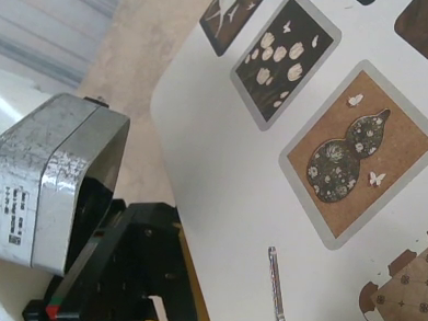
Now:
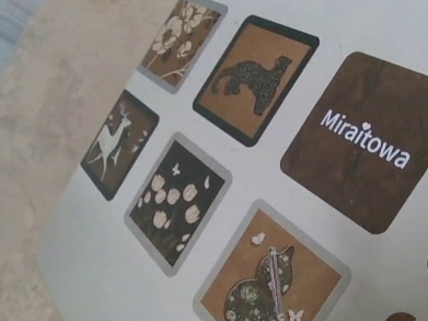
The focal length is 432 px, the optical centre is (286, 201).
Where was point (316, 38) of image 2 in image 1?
out of view
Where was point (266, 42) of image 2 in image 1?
out of view
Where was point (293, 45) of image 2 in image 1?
out of view
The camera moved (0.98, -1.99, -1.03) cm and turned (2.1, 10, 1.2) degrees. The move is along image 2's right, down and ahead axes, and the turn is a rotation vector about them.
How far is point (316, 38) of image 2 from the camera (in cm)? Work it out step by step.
Same point in image 1: out of view, so can't triangulate
Depth ~ 12.7 cm
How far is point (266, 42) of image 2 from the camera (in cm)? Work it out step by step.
Same point in image 1: out of view, so can't triangulate
Depth ~ 14.0 cm
